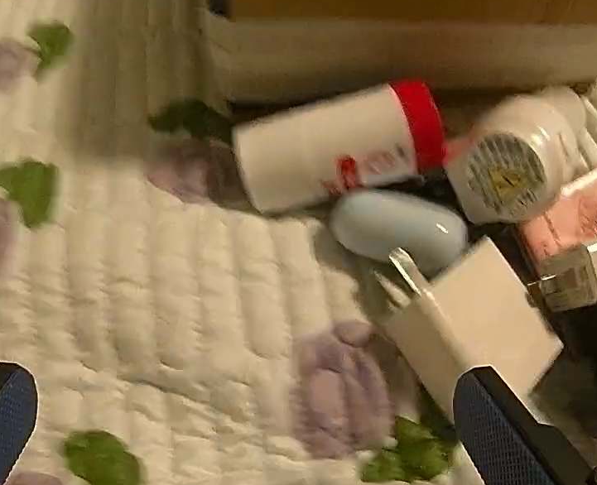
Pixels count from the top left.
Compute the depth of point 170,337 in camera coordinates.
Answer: Approximately 16.3 cm
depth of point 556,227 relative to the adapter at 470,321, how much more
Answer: Approximately 4.0 cm
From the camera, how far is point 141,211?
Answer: Approximately 18.5 cm
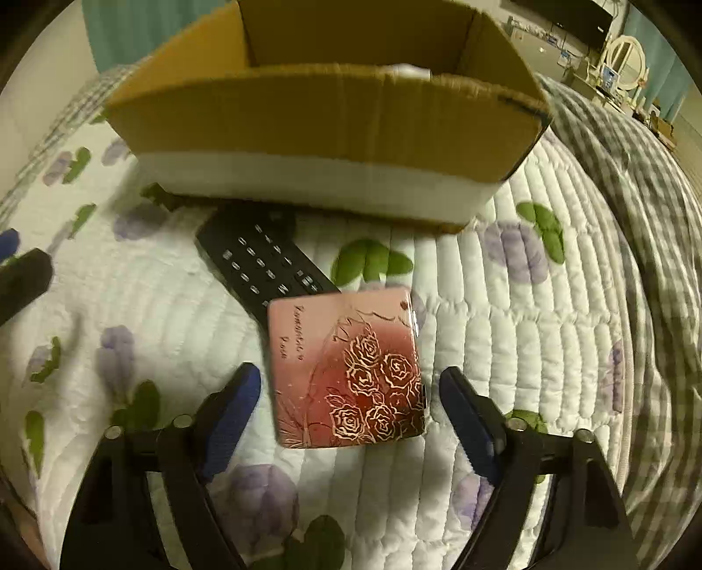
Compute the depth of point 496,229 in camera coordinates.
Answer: Approximately 15.0 cm
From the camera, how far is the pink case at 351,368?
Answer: Approximately 11.4 cm
